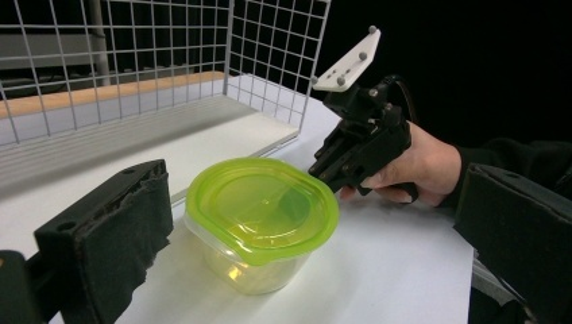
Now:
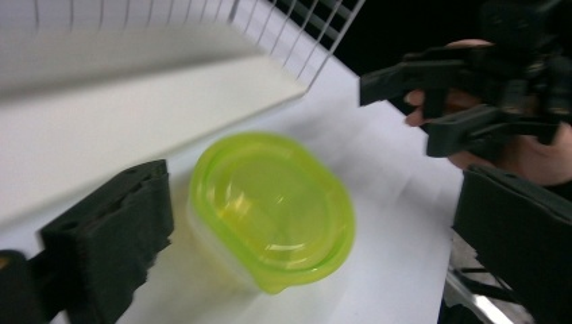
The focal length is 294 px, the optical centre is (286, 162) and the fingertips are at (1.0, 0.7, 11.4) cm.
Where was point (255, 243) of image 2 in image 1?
[246, 237]
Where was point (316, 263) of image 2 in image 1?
[303, 241]
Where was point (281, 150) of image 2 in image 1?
[264, 167]
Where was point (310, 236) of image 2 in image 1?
[296, 225]
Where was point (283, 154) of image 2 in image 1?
[266, 170]
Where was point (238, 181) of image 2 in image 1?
[229, 198]
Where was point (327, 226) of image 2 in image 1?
[310, 215]
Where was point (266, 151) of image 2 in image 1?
[250, 171]
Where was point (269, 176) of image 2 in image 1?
[257, 189]
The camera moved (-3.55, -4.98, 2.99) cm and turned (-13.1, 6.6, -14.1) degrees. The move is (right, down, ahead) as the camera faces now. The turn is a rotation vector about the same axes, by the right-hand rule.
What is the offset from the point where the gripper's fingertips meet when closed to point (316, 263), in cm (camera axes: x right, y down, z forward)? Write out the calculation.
Same point in image 1: (303, 241)
Lens distortion: small
Without the rotation = (303, 241) rotated by (13.1, -6.6, 14.1) degrees = (258, 170)
Parallax in y = 170 - 263 = -93 px
Pixels from centre = 170 - 162 = 8 px
Depth = (focal length * move down - pixels from centre * move ahead) / parallax = (294 * (-4.98) - 8 * 2.99) / (-93) = (-1464.12 - 23.92) / (-93) = -1488.04 / (-93) = 16.0 cm
Right of the camera = (x - centre x) * depth / focal length = (316 - 286) * 16.0 / 294 = 1.6 cm
Down from the camera = (y - centre y) * depth / focal length = (263 - 162) * 16.0 / 294 = 5.5 cm
From the fingertips = (right, down, depth) - fingertips = (1.6, 5.5, 16.0) - (1.0, 0.7, 11.4) = (0.6, 4.8, 4.6) cm
Between the fingers? no
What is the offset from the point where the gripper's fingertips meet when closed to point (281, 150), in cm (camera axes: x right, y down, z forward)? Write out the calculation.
Same point in image 1: (264, 167)
Lens distortion: small
Without the rotation = (264, 167) rotated by (13.1, -6.6, 14.1) degrees = (237, 89)
Parallax in y = 89 - 150 = -61 px
Pixels from centre = 89 - 162 = -73 px
Depth = (focal length * move down - pixels from centre * move ahead) / parallax = (294 * (-4.98) - (-73) * 2.99) / (-61) = (-1464.12 - (-218.27)) / (-61) = -1245.85 / (-61) = 20.4 cm
Right of the camera = (x - centre x) * depth / focal length = (281 - 286) * 20.4 / 294 = -0.3 cm
Down from the camera = (y - centre y) * depth / focal length = (150 - 162) * 20.4 / 294 = -0.8 cm
From the fingertips = (right, down, depth) - fingertips = (-0.3, -0.8, 20.4) - (1.0, 0.7, 11.4) = (-1.3, -1.5, 9.0) cm
Between the fingers? no
